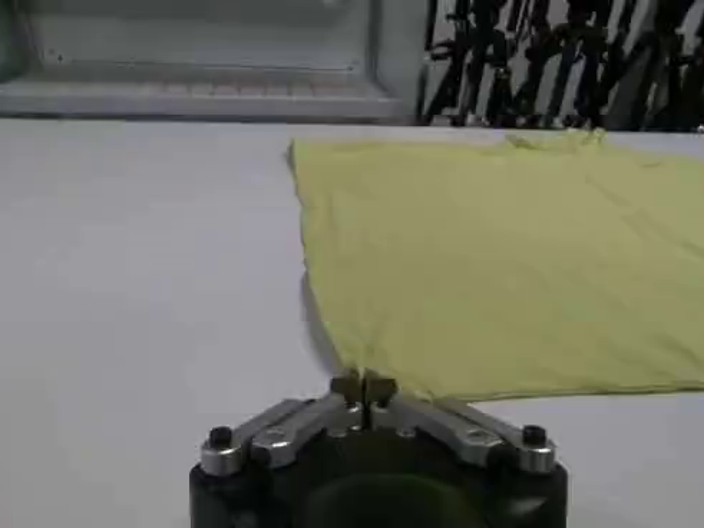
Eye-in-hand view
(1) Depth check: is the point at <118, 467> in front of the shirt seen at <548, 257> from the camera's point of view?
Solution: Yes.
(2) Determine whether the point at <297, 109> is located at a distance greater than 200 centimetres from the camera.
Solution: No.
